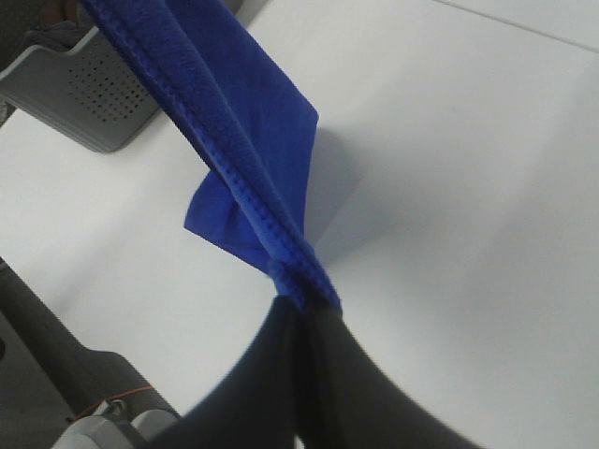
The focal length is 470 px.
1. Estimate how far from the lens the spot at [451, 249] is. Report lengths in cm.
47.1 centimeters
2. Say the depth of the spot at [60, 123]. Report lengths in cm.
57.1 centimeters
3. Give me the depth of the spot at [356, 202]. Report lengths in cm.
51.6 centimeters
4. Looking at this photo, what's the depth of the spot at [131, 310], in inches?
21.8 inches
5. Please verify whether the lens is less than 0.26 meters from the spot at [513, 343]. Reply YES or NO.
NO
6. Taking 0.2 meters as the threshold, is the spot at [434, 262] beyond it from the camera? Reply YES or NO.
YES
